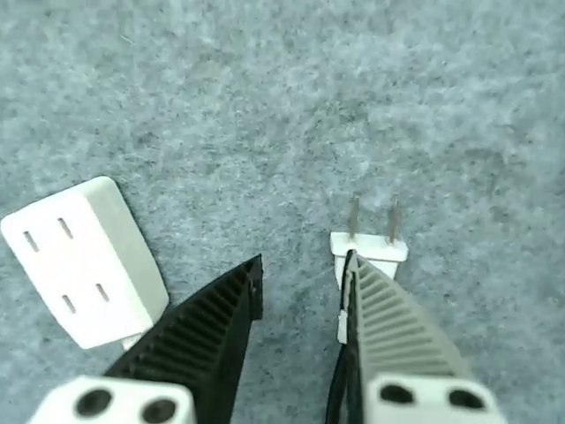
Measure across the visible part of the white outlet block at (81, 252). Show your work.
Real size ≈ 4.9 cm
Endpoints: (52, 195), (126, 338)
Size in the image = sqrt((126 - 52)^2 + (338 - 195)^2) = 161 px
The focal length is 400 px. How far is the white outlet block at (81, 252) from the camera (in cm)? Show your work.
Depth = focal length * real size / size in the image = 400 * 4.9 / 161 = 12.2 cm
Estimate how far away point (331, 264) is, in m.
0.137
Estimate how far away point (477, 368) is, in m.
0.150
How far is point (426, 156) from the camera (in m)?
0.124
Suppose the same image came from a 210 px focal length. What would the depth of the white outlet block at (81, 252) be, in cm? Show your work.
Depth = focal length * real size / size in the image = 210 * 4.9 / 161 = 6.4 cm
